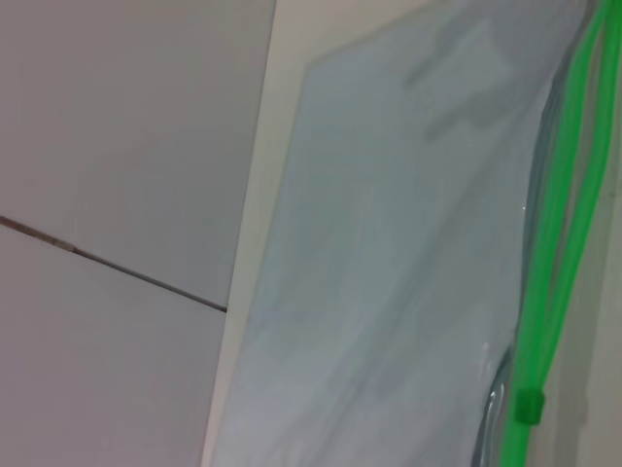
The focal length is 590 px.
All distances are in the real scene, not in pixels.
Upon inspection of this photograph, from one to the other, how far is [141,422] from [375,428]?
0.154 meters

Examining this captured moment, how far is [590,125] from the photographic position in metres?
0.271

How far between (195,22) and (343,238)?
23.5cm

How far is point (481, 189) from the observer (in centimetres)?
30.4

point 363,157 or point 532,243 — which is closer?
point 532,243

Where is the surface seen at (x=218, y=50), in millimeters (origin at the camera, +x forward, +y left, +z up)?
(496, 72, 155)

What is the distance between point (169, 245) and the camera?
0.413 meters

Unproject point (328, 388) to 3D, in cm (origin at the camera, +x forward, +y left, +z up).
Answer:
(33.8, -1.3, -8.7)

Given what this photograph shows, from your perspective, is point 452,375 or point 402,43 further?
point 402,43

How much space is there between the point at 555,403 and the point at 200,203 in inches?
11.20

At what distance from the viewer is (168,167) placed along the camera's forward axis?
0.428 m

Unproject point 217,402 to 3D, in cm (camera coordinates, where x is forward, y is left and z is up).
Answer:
(41.0, 6.0, -11.5)

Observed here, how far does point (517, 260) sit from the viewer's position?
10.80 inches

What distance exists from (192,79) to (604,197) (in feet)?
1.048

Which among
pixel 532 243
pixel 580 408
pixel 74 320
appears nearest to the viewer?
pixel 580 408

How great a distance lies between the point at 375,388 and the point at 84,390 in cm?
16.9

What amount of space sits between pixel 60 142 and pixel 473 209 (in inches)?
9.85

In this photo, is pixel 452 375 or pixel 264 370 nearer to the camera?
pixel 452 375

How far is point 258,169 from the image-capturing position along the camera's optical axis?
19.10 inches

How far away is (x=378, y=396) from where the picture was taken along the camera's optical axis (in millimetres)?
308

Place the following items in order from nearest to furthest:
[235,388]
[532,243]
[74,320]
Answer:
[532,243], [74,320], [235,388]

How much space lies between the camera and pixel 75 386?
1.128ft

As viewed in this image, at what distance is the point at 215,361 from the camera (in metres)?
0.421
